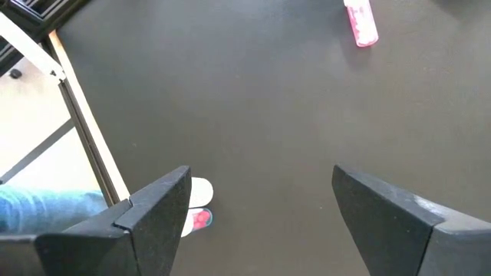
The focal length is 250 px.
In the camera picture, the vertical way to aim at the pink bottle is up.
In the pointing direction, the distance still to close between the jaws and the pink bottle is 20.0 centimetres.
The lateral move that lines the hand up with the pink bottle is 12.1 centimetres right.
